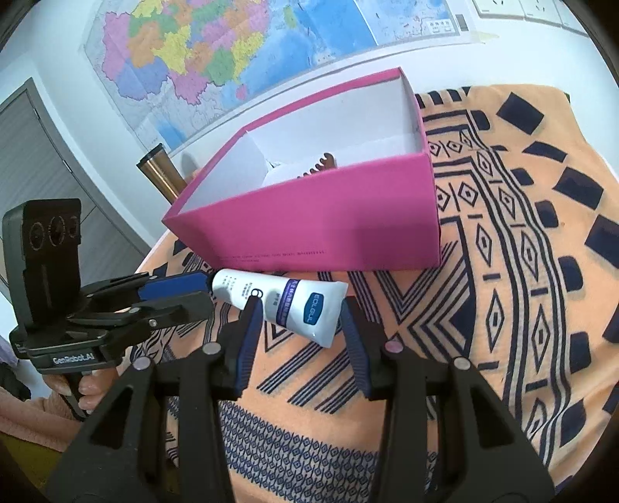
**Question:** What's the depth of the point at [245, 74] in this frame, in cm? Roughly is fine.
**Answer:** 36 cm

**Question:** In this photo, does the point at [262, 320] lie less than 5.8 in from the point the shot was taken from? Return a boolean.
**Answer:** true

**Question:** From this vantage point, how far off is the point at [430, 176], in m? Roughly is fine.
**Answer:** 0.11 m

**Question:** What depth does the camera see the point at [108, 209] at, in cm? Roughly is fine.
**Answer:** 111 cm

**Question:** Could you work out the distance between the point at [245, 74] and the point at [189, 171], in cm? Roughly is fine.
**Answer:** 41 cm

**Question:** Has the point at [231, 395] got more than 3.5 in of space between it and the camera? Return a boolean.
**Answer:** false

